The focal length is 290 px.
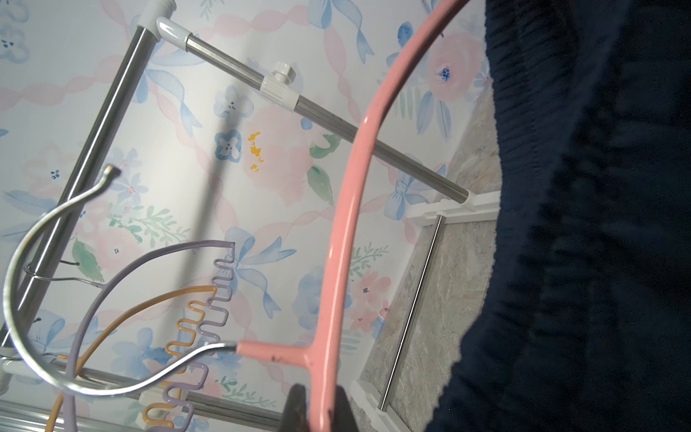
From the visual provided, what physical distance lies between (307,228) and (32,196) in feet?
1.695

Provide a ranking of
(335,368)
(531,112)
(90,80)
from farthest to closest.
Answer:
(90,80) → (531,112) → (335,368)

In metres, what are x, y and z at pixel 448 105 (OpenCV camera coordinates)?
(0.234, -0.235, 0.704)

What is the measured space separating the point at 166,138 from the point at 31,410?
22.01 inches

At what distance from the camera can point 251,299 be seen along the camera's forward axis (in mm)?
624

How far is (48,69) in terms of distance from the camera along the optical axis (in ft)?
1.633

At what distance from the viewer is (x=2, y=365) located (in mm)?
274

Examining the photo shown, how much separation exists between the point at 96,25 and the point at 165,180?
275mm

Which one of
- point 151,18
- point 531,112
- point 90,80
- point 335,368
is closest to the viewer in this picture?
point 335,368

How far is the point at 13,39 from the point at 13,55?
0.081 feet

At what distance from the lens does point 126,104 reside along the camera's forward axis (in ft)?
1.117

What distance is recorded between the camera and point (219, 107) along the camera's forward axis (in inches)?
22.67

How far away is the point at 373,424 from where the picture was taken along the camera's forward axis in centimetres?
49.9

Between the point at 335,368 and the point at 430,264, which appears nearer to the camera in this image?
the point at 335,368

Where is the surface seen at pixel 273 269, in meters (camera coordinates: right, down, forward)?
(-0.161, 0.113, 0.632)

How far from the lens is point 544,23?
0.112m

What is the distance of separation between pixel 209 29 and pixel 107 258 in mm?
463

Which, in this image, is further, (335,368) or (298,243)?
(298,243)

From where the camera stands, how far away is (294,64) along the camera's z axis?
60.6cm

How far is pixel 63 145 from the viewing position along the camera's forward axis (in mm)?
512

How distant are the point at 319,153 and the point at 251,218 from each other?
0.196 metres

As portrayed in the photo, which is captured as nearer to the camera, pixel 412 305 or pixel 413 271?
pixel 412 305

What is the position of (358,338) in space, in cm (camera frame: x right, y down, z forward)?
(2.9, 27.7, 69.3)
